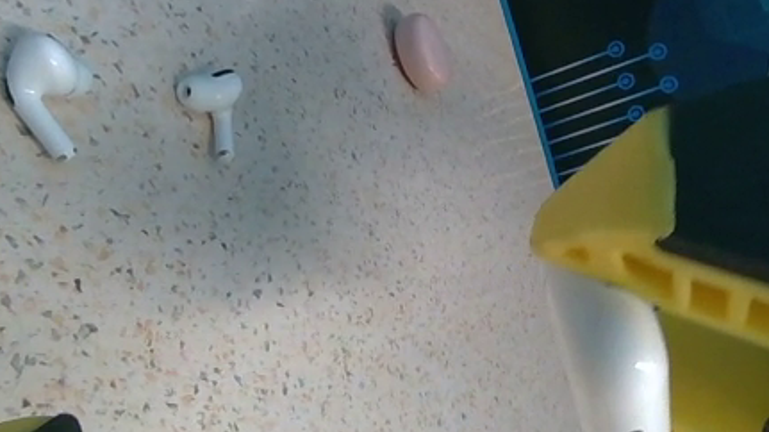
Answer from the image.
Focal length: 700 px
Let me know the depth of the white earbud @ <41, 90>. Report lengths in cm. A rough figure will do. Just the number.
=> 18
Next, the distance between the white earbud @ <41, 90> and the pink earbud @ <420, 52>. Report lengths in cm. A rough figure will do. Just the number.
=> 26
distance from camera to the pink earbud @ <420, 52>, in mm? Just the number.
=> 412
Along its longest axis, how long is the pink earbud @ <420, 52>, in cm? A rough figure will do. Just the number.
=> 5
